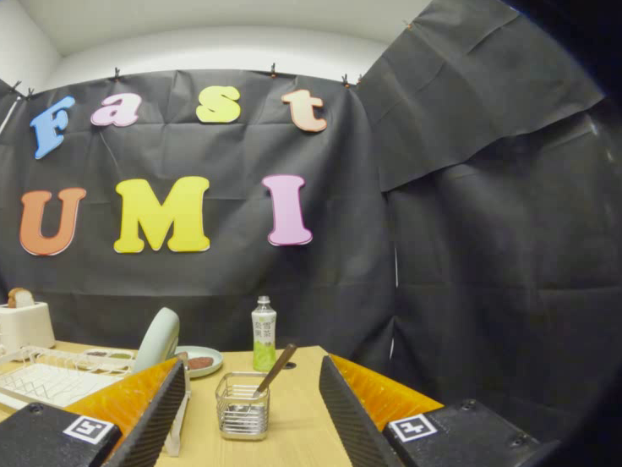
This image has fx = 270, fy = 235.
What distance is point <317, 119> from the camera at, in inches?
About 45.2 in

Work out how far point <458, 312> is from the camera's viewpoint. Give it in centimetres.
About 71.5 cm

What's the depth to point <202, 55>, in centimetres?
About 103.3 cm

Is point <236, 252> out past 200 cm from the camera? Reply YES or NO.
NO

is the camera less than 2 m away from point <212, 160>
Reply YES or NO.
YES

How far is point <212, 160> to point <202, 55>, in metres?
About 0.778 m

